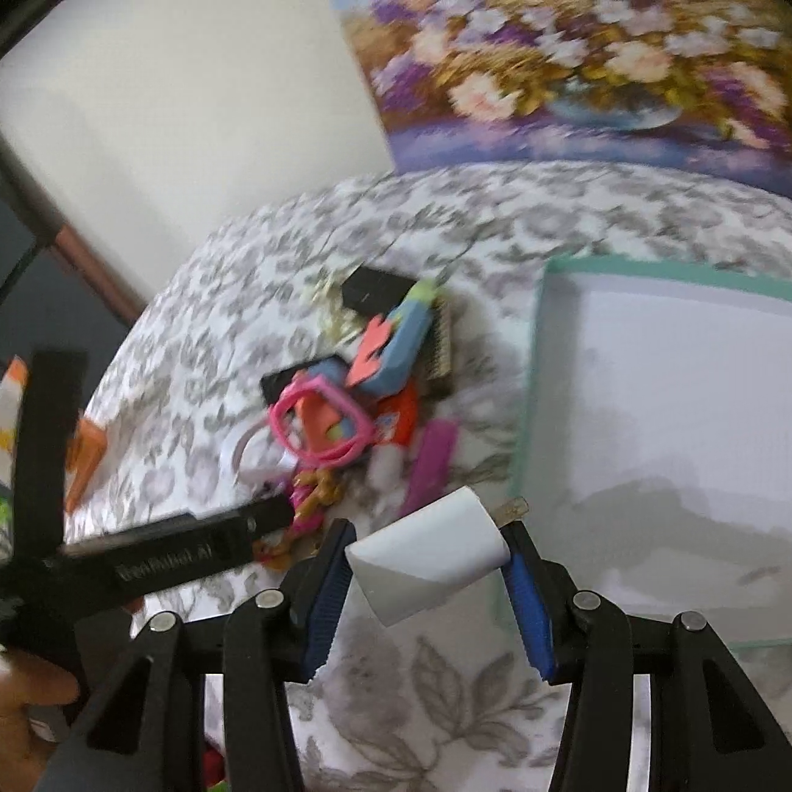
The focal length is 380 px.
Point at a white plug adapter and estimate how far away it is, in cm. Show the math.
Location: (435, 555)
Endpoints: (423, 507), (464, 587)
Size in the image = √((464 - 423)² + (587 - 507)²) = 90 px
Actual size ≈ 2.6 cm
Distance = focal length × actual size / size in the image = 380 × 2.6 / 90 = 11.0 cm
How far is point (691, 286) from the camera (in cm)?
20.3
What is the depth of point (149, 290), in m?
1.062
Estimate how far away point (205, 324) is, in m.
0.421
